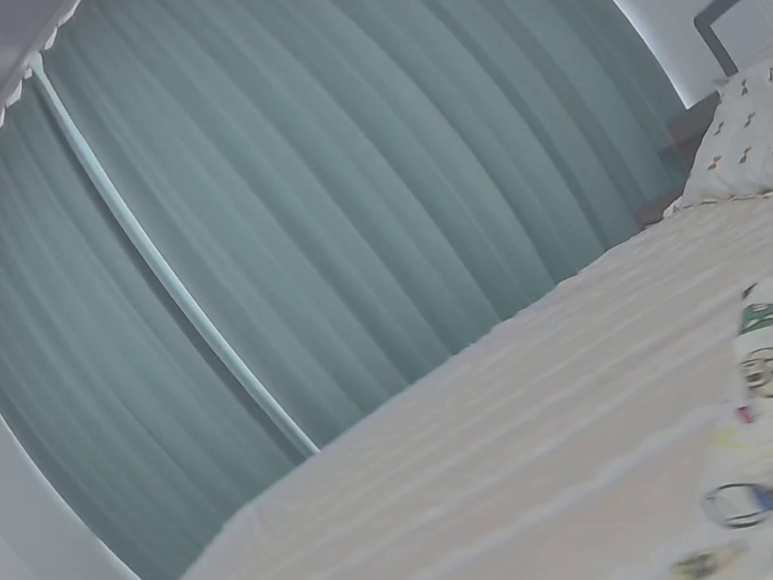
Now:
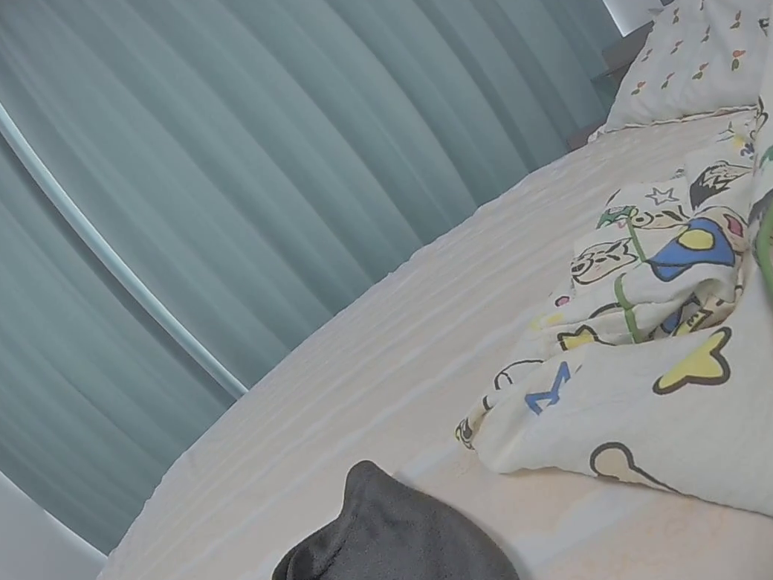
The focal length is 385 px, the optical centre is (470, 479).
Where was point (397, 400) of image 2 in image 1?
[548, 500]
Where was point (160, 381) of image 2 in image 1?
[231, 430]
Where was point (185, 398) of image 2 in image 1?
[254, 448]
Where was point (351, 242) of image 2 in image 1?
[429, 310]
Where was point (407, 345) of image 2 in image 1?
[535, 433]
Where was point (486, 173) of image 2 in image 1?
[561, 247]
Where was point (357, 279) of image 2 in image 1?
[432, 346]
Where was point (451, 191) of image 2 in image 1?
[527, 263]
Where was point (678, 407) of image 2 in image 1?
out of view
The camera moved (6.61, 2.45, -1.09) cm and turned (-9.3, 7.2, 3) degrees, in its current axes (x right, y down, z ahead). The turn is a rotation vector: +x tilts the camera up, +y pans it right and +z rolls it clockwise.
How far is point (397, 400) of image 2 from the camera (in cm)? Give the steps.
In image 1: (548, 500)
Lens distortion: small
With the camera's turn undone = (548, 500) rotated by (9.3, -7.2, -3) degrees = (498, 435)
Parallax in x = 498 − 397 = 101 px
Pixels from centre = 498 − 470 = 28 px
Depth = (focal length × move right − pixels from centre × move ahead) / parallax = (385 × 6.61 − 28 × (-1.09)) / 101 = (2544.85 − (-30.52)) / 101 = 2575.37 / 101 = 25.5 cm
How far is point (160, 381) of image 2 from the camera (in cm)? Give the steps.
In image 1: (231, 430)
Lens distortion: too large to triangulate
Depth ≈ 121.9 cm
